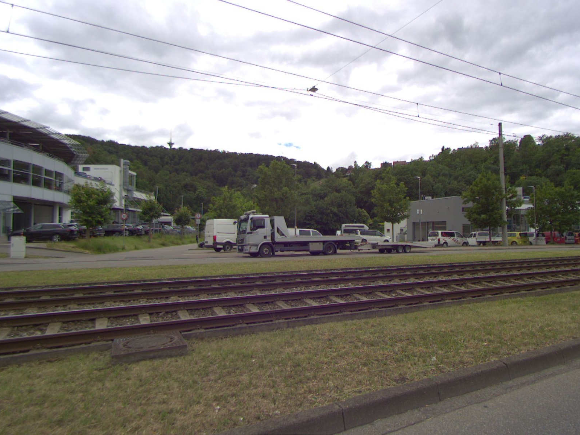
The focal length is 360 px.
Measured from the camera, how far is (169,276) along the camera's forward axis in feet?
34.0

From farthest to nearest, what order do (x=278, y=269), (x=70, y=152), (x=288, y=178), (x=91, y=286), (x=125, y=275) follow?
(x=70, y=152)
(x=288, y=178)
(x=278, y=269)
(x=125, y=275)
(x=91, y=286)

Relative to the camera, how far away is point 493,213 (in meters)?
37.3

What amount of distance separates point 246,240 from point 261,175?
9076 millimetres

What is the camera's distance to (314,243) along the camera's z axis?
913 inches

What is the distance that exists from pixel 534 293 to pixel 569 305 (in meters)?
1.32

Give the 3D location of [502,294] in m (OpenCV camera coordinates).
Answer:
(4.46, 1.56, 7.39)

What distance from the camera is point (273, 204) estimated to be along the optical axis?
101ft

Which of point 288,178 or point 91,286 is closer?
point 91,286

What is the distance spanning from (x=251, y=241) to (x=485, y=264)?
12414 millimetres

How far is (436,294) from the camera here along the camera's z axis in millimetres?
7664

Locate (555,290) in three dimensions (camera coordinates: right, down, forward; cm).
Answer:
(583, 155, 773)

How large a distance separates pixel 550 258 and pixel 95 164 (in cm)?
7385

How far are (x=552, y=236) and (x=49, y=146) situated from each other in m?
69.9

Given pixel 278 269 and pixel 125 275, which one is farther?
pixel 278 269

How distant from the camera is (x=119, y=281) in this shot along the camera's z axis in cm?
969

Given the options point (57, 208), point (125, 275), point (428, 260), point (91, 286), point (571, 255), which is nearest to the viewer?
point (91, 286)

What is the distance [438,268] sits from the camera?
13802 mm

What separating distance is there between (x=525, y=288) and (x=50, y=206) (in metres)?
55.8

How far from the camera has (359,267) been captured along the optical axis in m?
12.4

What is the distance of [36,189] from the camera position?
41.9 meters

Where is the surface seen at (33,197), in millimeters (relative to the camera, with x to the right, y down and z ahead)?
(-29351, -2229, 41484)

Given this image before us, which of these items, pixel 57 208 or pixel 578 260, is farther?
pixel 57 208
